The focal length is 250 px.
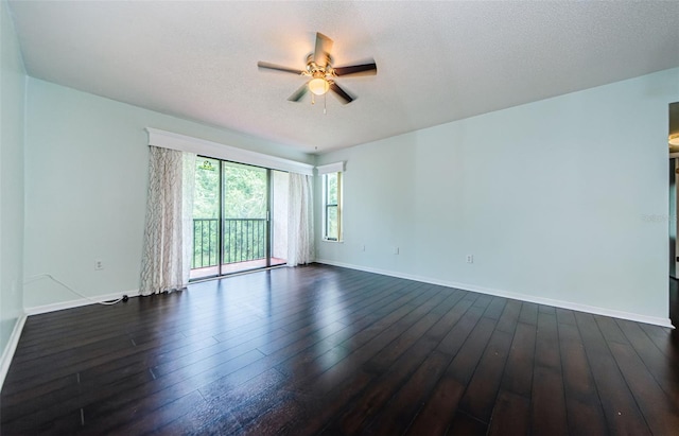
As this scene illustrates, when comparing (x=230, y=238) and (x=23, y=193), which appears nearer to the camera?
(x=23, y=193)

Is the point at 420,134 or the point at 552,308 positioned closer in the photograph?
the point at 552,308

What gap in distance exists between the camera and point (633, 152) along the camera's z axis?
2580 millimetres

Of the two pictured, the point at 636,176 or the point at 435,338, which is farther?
the point at 636,176

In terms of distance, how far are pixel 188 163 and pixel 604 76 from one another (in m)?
5.17

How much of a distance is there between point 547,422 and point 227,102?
3.99 metres

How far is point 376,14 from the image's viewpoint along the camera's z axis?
1.74 m

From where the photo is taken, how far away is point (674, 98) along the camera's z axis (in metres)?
2.40

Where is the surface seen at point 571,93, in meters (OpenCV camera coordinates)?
(2.69, -1.44, 2.86)

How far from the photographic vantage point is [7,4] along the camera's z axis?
5.61 feet

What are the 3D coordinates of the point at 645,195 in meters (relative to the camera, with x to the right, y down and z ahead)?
(3.15, -0.23, 2.53)

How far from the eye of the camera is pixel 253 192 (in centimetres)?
497

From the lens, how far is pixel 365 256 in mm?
4902

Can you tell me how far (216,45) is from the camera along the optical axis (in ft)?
6.86

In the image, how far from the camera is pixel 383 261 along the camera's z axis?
4.60m

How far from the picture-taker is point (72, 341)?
209 centimetres

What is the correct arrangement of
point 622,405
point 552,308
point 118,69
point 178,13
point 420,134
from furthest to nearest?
point 420,134 > point 552,308 > point 118,69 > point 178,13 > point 622,405

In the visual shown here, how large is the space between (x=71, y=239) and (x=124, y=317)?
120cm

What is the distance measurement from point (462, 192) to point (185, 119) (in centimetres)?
428

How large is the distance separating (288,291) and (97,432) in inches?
92.9

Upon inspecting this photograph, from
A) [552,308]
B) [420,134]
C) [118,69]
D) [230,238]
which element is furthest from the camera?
[230,238]

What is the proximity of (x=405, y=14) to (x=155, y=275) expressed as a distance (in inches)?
159

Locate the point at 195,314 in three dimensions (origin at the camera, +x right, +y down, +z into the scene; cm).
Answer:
(-156, 105, 267)
